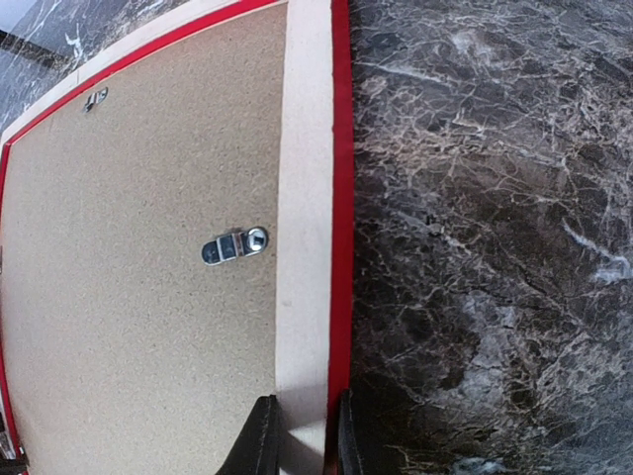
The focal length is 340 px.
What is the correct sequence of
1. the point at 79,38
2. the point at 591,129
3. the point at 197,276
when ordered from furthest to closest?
the point at 79,38 → the point at 197,276 → the point at 591,129

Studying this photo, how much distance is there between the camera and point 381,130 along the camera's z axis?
10.3cm

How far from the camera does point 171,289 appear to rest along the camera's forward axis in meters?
0.12

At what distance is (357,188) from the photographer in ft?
0.34

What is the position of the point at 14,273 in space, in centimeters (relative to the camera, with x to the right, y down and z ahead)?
(-22.0, 2.7, 18.7)

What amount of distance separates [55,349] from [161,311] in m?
0.11

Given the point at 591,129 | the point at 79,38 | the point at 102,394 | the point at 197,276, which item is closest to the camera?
the point at 591,129

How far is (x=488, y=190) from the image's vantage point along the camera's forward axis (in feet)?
0.29

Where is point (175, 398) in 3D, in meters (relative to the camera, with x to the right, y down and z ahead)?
(-0.051, 0.062, 0.115)

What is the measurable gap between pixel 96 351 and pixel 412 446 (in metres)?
0.14

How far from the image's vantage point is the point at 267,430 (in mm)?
74

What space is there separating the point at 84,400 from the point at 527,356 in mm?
203

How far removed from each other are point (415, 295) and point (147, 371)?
0.11 metres

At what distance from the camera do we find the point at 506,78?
86 mm

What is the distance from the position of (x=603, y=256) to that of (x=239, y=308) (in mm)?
114

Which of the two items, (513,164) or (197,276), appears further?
(197,276)

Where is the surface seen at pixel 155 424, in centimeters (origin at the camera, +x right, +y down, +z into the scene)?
(-6.5, 7.9, 12.0)

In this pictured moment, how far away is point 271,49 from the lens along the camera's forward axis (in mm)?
110

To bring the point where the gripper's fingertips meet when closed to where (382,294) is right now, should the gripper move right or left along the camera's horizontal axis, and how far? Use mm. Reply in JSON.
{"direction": "right", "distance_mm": 22}

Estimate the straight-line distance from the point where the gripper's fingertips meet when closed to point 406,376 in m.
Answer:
0.03

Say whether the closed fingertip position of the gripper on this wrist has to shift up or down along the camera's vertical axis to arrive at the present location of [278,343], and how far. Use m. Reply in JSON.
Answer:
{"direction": "up", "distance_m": 0.024}

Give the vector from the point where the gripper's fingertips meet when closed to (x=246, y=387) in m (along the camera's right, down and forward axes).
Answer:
(-0.020, -0.003, 0.009)

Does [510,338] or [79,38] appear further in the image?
[79,38]

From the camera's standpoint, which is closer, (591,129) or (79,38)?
(591,129)

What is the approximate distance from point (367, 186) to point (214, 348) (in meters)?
0.07

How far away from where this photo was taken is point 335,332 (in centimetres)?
8.5

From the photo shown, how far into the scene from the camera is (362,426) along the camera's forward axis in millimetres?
74
